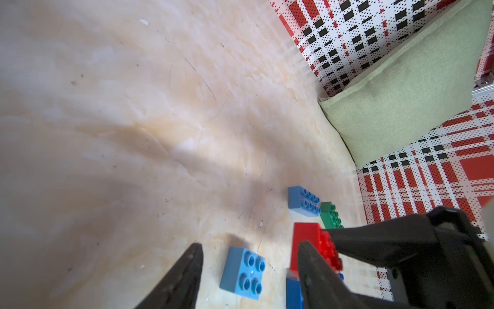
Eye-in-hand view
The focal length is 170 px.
Please work out how wide the blue brick at x=246, y=265 is. Round it.
Answer: about 4 cm
